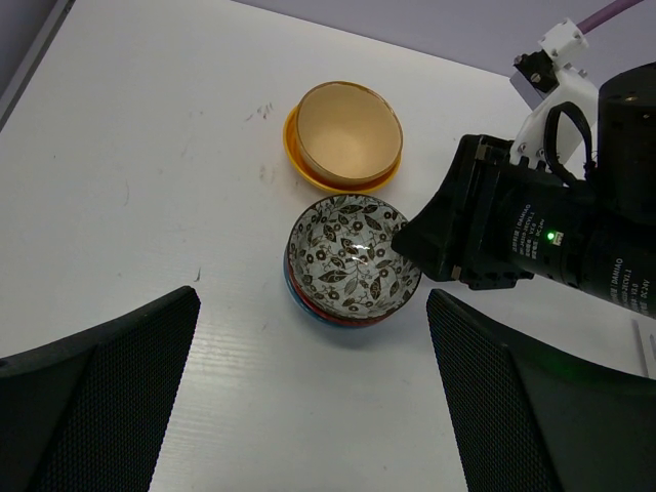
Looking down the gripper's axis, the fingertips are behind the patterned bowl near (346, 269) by 149 millimeters.
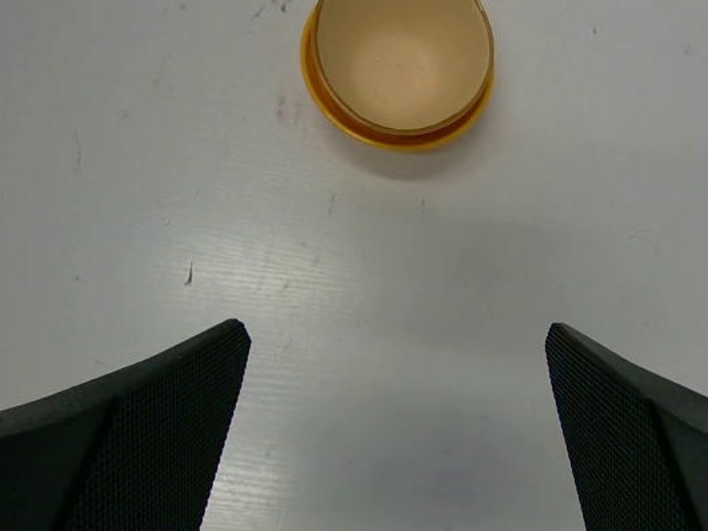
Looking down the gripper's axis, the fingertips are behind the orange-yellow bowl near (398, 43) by 271 millimeters.
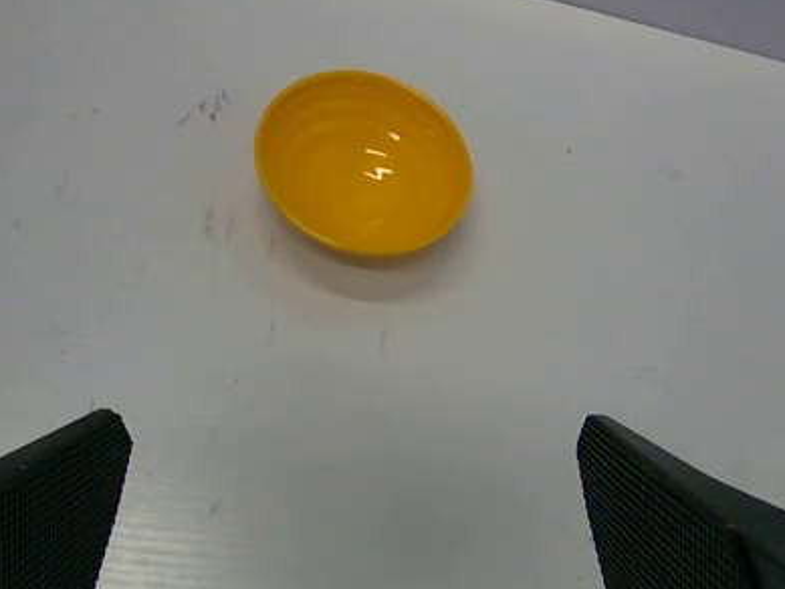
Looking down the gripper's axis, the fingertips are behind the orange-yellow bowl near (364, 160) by 311 millimeters.
